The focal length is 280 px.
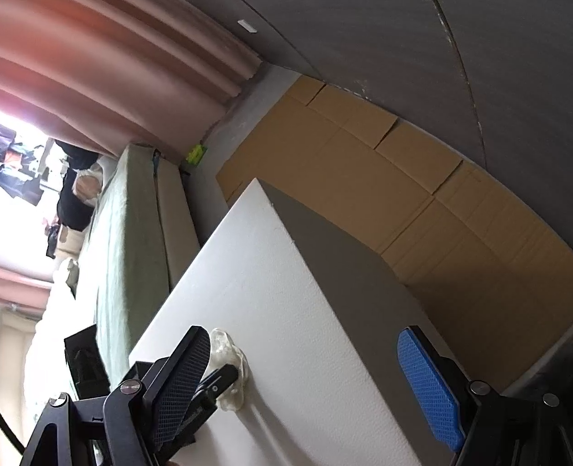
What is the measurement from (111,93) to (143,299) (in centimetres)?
116.6

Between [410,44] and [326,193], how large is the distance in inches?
20.41

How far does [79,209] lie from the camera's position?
1.489m

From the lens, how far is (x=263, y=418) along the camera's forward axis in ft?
0.680

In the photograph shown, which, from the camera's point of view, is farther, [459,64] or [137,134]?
[137,134]

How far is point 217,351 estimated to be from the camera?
26.3 centimetres

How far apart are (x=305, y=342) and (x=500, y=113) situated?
0.433 m

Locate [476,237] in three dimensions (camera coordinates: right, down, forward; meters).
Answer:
(0.402, 0.002, 0.502)

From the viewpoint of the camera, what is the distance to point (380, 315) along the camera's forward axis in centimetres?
24.9

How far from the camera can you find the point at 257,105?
134.3 centimetres

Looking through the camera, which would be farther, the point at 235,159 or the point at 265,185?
the point at 235,159

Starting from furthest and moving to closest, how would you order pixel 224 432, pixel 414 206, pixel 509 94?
pixel 414 206
pixel 509 94
pixel 224 432

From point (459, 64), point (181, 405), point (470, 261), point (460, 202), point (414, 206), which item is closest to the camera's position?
point (181, 405)

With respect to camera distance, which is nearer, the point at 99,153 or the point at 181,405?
the point at 181,405

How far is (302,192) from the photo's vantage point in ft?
2.975

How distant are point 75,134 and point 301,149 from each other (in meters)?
1.245

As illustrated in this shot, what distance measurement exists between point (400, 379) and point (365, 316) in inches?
2.55

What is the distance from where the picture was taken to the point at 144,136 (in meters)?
1.399

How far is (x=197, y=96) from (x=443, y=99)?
127.6 centimetres

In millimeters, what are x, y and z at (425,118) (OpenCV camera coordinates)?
(336, -289, 593)

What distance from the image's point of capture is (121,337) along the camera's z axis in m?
0.529

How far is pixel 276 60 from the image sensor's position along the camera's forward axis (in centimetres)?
124.5

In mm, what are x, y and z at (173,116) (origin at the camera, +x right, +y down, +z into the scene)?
(-626, -651, 1375)
